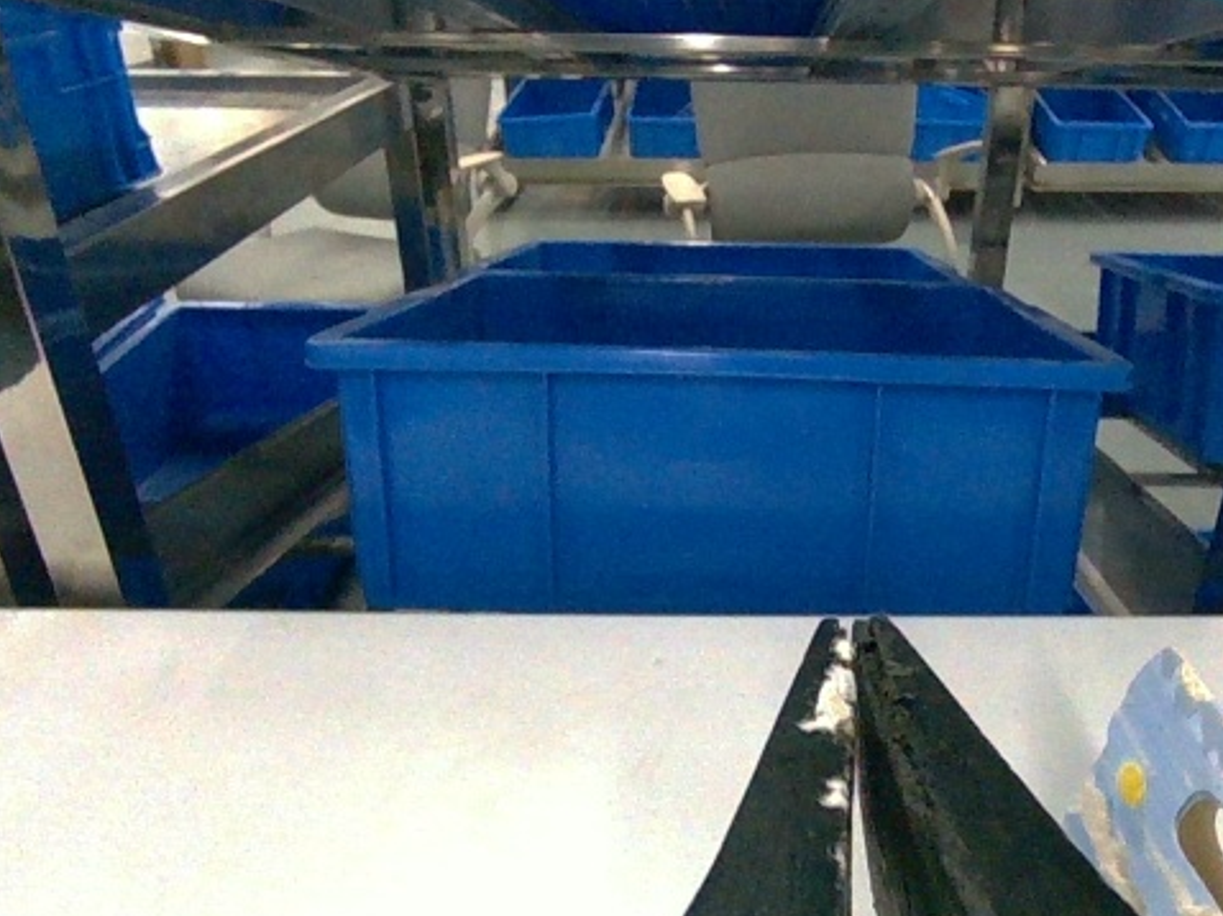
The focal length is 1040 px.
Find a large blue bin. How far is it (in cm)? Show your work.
Position in the image: (576, 441)
Edge pixels: (347, 438), (1092, 449)
Apparent size = √((1092 - 347)² + (449 - 438)²) = 745 px
True size ≈ 43.9 cm
Distance from the camera = focal length × true size / apparent size = 1040 × 43.9 / 745 = 61.3 cm
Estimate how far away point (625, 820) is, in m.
0.44
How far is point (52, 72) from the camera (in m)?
0.69
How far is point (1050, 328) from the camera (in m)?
0.72
